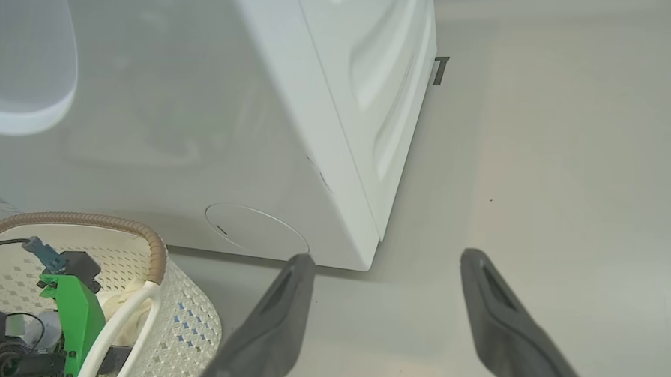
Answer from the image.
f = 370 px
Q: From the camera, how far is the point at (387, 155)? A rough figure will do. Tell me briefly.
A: The scene depth at the point at (387, 155) is 41 cm.
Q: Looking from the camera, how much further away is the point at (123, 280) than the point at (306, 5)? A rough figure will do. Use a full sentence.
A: Behind the point at (306, 5), at a greater camera distance, sits the point at (123, 280), by 24 cm.
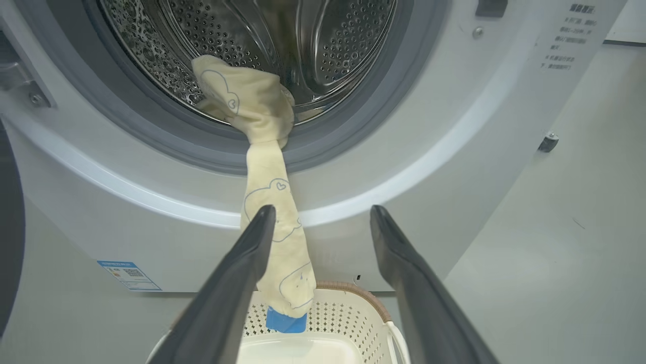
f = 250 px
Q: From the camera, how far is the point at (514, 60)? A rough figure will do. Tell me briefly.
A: The scene depth at the point at (514, 60) is 20 cm.
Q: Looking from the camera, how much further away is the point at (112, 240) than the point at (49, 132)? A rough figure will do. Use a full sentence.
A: Behind the point at (49, 132), at a greater camera distance, sits the point at (112, 240), by 10 cm.
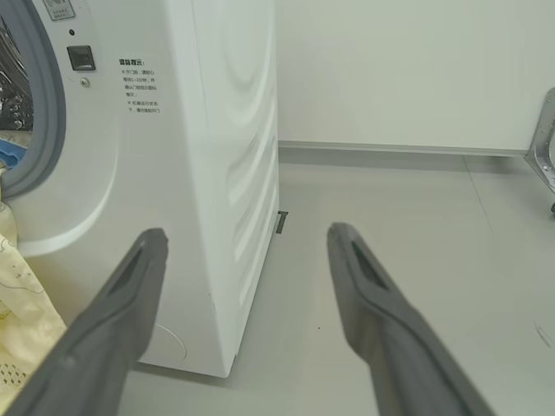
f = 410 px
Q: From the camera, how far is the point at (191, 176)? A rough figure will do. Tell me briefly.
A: The scene depth at the point at (191, 176) is 38 cm.
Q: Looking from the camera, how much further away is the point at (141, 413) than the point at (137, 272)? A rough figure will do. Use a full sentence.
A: Behind the point at (137, 272), at a greater camera distance, sits the point at (141, 413), by 48 cm.
